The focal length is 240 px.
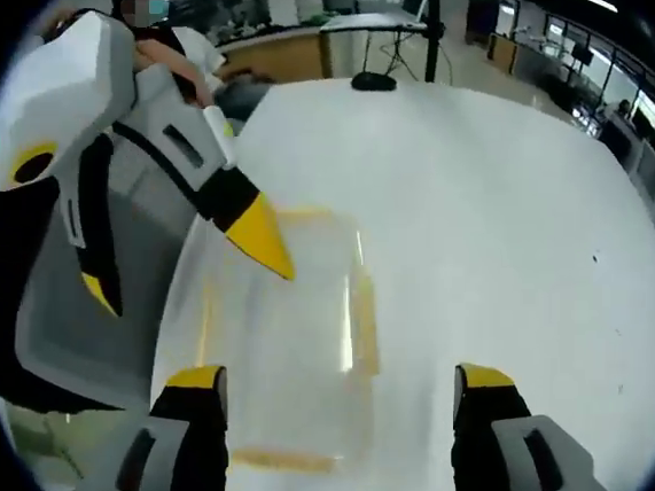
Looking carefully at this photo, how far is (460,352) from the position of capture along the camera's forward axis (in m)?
0.180

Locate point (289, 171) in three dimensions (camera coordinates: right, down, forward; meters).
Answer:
(-0.052, -0.102, 0.321)

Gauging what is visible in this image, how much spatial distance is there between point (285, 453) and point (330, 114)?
0.488m

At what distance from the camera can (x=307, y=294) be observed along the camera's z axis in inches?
8.98

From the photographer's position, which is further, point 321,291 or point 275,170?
point 275,170

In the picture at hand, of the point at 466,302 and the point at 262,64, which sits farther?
the point at 262,64

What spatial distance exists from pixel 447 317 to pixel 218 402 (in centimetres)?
20.0

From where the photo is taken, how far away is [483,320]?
192 mm

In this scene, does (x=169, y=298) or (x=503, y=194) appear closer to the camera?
(x=169, y=298)

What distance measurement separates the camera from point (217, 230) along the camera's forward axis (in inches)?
11.11

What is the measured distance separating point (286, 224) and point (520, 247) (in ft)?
0.928

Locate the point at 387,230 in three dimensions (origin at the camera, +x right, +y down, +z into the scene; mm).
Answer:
(64, -17, 256)

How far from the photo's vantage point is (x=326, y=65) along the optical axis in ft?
5.208

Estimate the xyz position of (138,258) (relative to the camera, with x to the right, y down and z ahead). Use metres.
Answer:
(-0.241, 0.014, 0.240)

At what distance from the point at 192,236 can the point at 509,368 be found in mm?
393

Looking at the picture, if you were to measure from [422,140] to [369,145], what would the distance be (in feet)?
0.285

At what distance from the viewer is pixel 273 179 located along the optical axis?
1.038 ft

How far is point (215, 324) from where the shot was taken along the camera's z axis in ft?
0.722

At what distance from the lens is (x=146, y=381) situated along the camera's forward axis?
196 millimetres

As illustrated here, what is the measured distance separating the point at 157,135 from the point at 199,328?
7.88 inches

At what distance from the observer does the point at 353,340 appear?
0.201 meters

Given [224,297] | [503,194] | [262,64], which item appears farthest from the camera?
[262,64]

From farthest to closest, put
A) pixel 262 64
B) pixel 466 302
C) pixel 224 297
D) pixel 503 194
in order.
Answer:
pixel 262 64 > pixel 503 194 > pixel 224 297 > pixel 466 302
